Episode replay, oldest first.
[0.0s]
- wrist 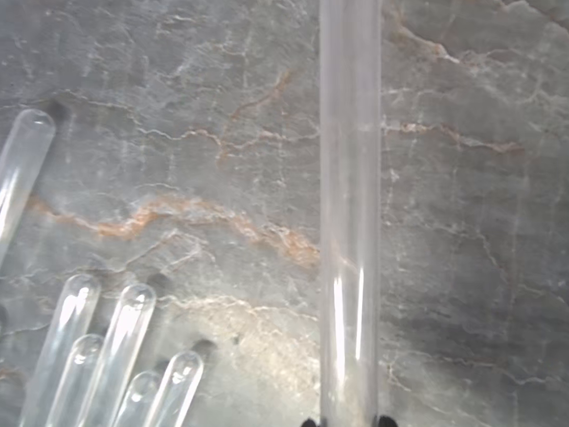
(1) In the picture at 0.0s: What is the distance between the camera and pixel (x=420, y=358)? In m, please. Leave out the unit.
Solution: 0.121
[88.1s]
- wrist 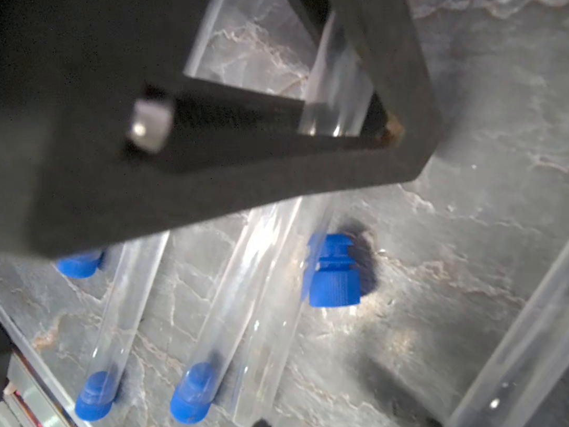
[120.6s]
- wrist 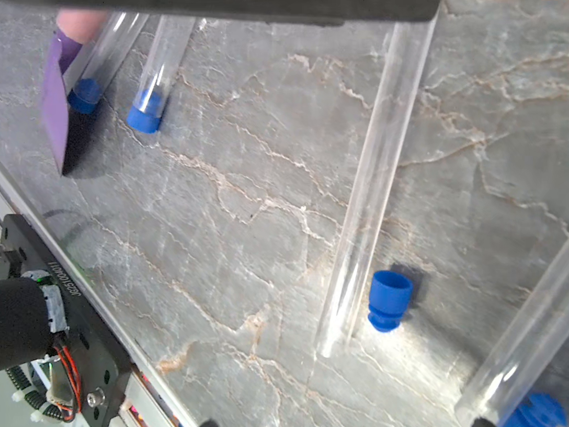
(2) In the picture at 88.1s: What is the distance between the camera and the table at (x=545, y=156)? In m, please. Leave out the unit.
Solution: 0.080
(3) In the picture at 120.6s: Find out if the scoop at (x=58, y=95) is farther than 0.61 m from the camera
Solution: No
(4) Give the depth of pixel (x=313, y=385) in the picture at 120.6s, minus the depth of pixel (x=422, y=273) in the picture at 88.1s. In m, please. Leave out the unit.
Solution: 0.066
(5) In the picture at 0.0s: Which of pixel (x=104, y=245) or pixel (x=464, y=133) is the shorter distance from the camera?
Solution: pixel (x=464, y=133)
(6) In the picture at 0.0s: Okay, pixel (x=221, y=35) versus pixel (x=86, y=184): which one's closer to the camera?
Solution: pixel (x=221, y=35)
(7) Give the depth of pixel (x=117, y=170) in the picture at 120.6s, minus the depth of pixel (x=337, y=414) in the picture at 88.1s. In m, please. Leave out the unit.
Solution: 0.146
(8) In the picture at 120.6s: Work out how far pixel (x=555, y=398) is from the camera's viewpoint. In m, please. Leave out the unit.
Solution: 0.102
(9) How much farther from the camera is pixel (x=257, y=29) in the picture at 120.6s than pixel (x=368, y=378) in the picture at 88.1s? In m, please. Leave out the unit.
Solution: 0.072
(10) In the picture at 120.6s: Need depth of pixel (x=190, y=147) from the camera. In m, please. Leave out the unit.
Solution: 0.215
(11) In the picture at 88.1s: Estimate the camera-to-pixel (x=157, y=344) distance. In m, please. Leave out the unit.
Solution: 0.170
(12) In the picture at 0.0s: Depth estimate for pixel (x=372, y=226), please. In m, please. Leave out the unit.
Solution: 0.128
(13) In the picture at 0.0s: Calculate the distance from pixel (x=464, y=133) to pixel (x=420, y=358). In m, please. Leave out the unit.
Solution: 0.077
